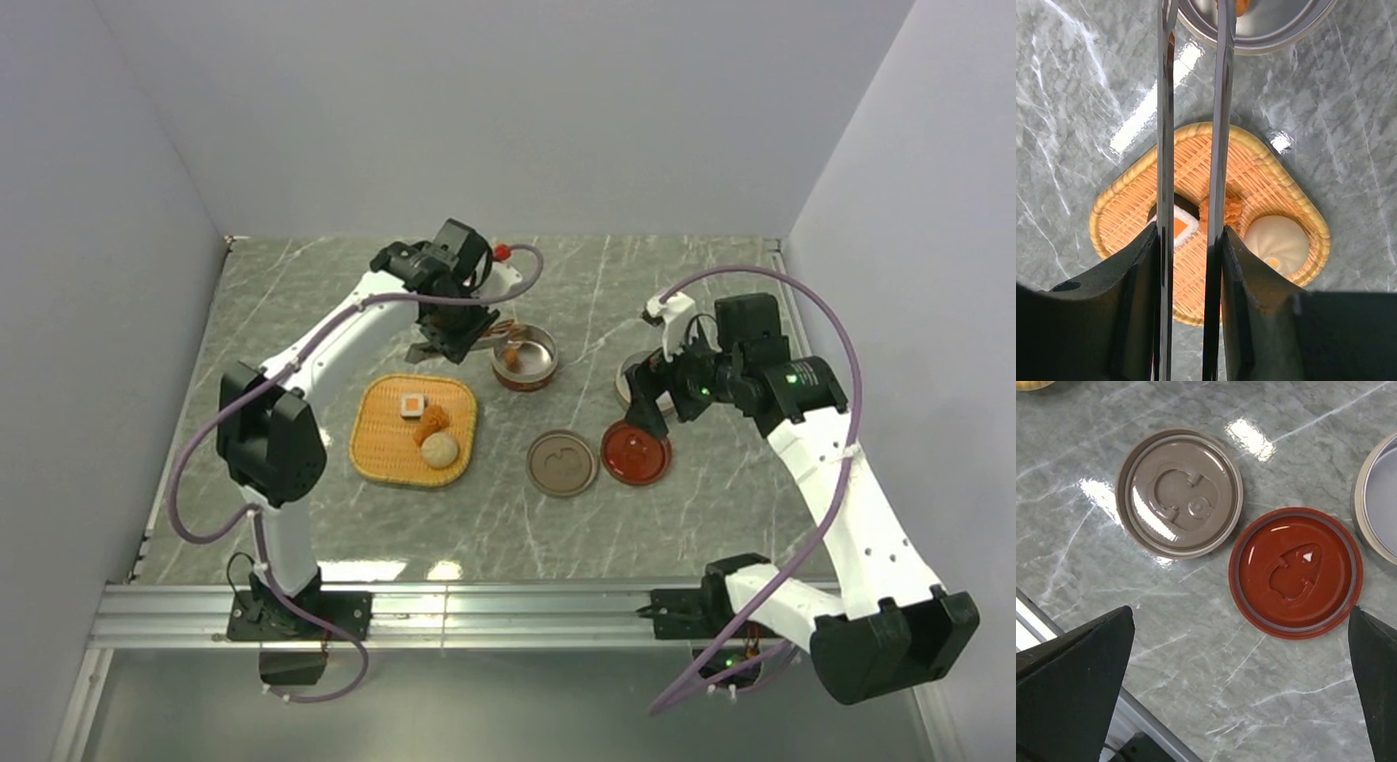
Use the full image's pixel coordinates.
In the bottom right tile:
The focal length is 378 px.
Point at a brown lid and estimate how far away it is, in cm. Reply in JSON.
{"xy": [1180, 492], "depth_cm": 34.7}
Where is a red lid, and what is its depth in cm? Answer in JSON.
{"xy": [1295, 573], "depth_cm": 34.2}
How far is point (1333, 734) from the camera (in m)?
0.361
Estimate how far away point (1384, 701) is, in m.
0.106
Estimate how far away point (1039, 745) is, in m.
0.085
